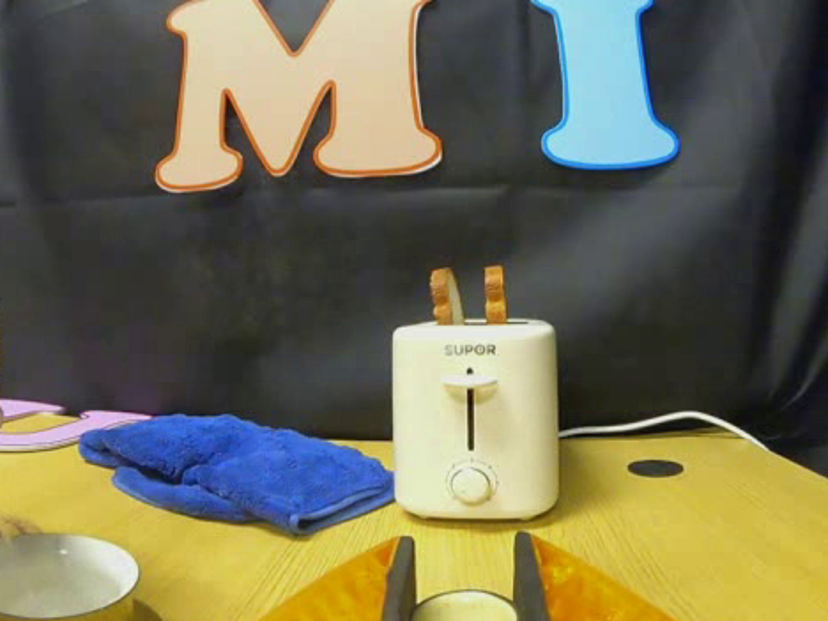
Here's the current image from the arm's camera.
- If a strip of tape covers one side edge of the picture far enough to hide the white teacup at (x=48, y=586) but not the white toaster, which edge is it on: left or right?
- left
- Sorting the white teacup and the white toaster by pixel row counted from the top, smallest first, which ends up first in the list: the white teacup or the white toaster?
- the white toaster
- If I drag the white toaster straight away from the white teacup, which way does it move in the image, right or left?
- right
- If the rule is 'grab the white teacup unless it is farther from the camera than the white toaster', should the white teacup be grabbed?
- yes
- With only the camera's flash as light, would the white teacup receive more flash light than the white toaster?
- yes
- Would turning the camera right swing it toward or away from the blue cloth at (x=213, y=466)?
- away from
